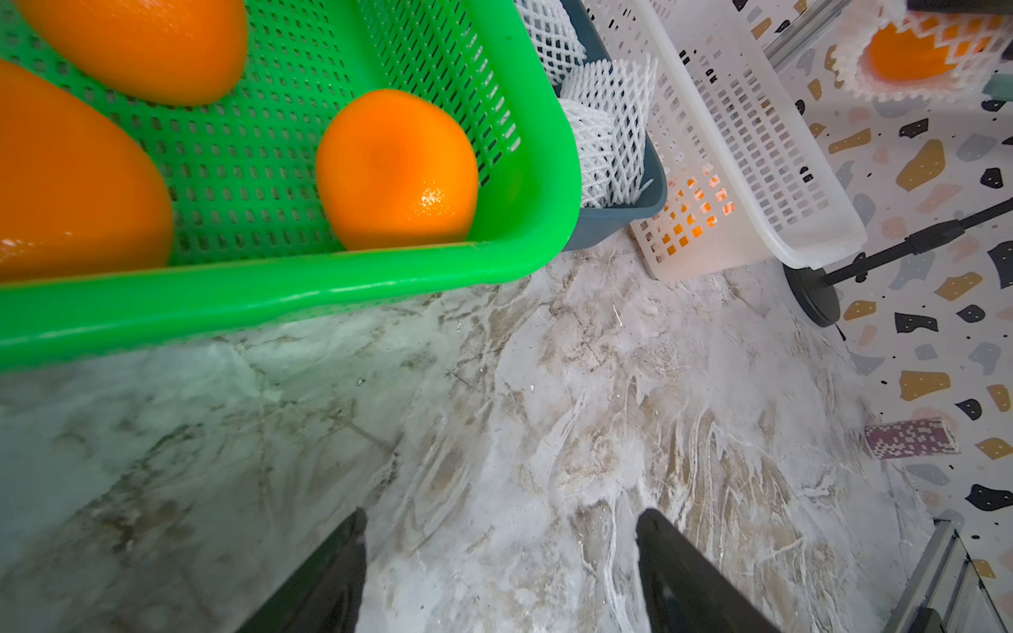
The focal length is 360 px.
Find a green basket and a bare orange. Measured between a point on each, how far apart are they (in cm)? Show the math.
Green basket: at (261, 267), depth: about 8.0 cm
Bare orange: at (395, 154), depth: about 14.2 cm
Offset in the image plane: about 5.3 cm
Depth offset = 14.2 - 8.0 = 6.2 cm
Total distance = sqrt(offset in the image plane^2 + depth offset^2) = sqrt(5.3^2 + 6.2^2) = 8.2 cm
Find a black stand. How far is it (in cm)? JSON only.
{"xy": [810, 282], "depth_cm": 49.1}
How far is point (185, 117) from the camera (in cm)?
16.9
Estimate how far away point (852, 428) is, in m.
0.438
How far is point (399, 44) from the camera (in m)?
0.208
